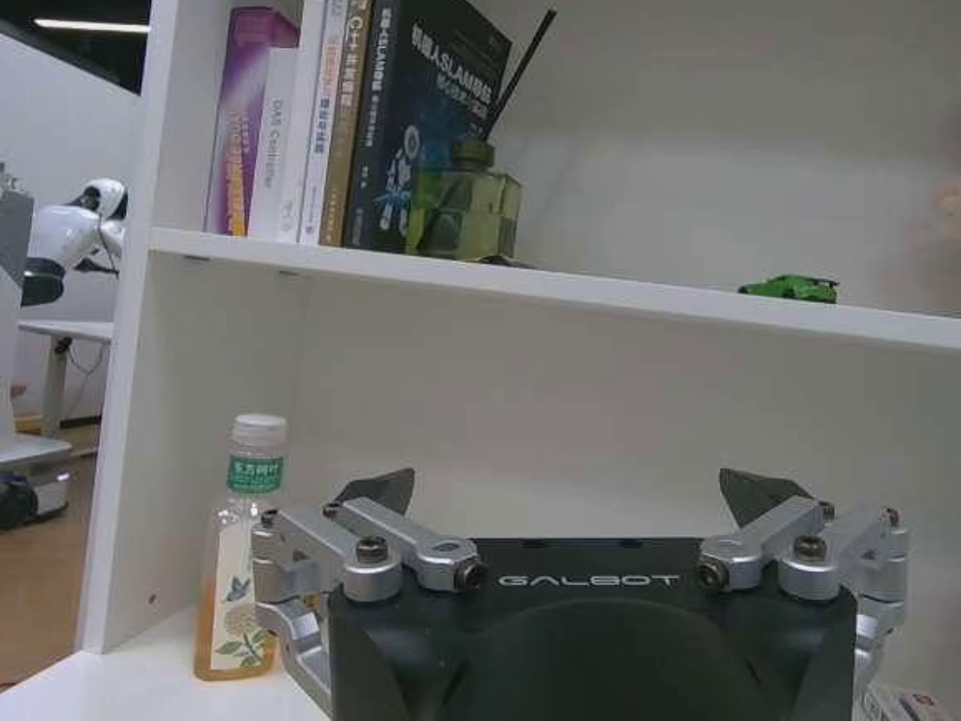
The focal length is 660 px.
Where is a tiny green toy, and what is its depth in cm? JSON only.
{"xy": [777, 284], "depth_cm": 49.6}
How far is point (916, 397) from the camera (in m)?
0.621
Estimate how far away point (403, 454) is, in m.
0.721
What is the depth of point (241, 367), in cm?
64.8
